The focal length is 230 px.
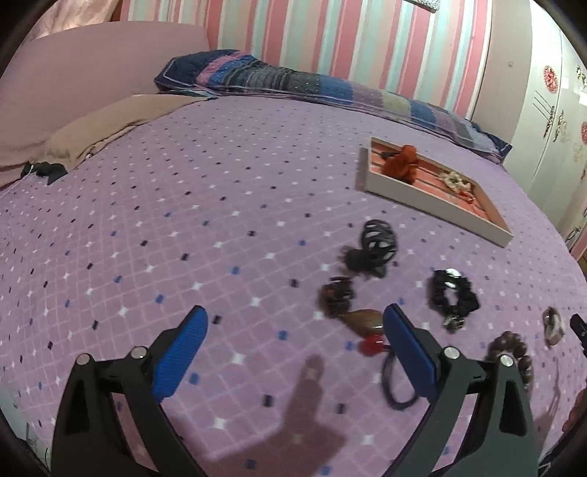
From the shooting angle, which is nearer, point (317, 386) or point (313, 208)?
point (317, 386)

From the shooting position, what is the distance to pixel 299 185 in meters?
0.327

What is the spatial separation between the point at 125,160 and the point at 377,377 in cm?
53.4

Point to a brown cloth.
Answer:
(110,124)

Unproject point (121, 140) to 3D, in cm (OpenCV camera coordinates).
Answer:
(-48.0, -28.0, 44.8)

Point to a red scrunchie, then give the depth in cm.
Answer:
[402,163], 37.0 cm

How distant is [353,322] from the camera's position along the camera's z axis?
17.0 centimetres

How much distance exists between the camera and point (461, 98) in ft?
3.940

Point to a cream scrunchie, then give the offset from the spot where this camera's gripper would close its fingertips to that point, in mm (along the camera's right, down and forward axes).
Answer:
(455, 180), offset (402, -185, 312)

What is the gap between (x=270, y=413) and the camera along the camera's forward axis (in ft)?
0.386

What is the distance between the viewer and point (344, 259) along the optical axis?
0.226 metres

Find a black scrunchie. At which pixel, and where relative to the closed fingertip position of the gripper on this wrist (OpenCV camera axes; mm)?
(453, 294), offset (183, 26, 76)

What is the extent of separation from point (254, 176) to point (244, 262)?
17.3 centimetres

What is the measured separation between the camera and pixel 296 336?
16.1cm

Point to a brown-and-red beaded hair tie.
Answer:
(361, 319)

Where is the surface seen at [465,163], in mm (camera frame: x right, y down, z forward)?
(687, -309, 677)

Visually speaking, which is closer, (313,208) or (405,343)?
(405,343)

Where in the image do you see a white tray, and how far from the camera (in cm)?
[422,199], 32.0 cm

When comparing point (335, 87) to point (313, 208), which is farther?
point (335, 87)

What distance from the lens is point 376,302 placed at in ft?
0.634

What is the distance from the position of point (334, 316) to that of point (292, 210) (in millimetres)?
144

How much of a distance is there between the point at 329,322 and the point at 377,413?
0.282 ft

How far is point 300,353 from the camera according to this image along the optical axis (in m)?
0.152
